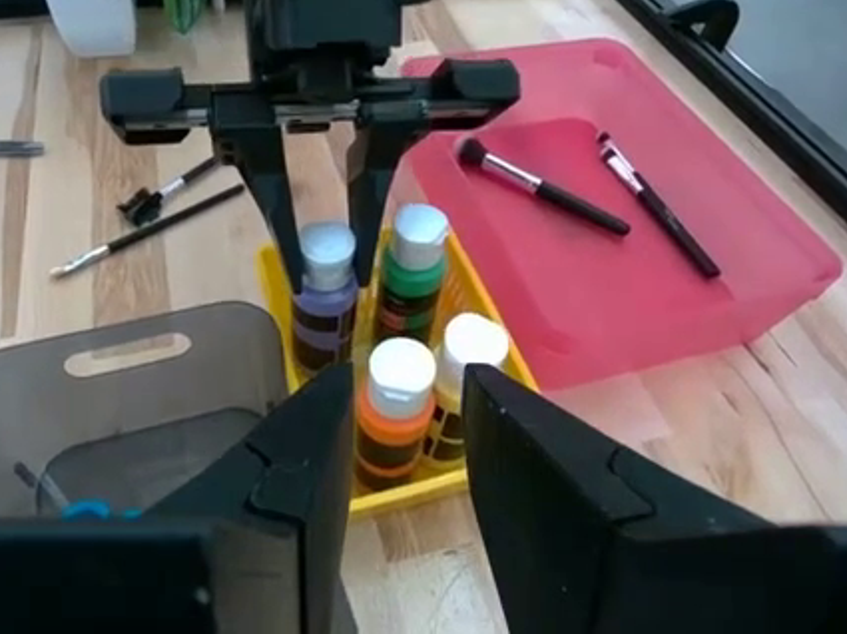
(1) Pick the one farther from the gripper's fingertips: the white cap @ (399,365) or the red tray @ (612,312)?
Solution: the red tray
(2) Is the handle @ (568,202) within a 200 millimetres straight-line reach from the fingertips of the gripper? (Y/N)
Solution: N
